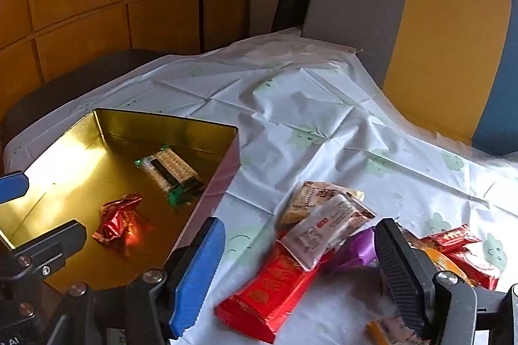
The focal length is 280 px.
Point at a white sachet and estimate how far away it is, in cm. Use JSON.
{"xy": [323, 230], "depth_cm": 25.7}
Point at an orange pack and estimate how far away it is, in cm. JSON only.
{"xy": [395, 338], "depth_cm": 18.2}
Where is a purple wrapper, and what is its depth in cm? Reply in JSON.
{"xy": [357, 250], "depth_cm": 22.5}
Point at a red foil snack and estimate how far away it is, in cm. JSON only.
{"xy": [118, 223], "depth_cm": 24.0}
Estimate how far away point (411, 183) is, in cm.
36.7
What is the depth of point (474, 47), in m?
0.743
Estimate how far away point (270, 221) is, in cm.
29.7
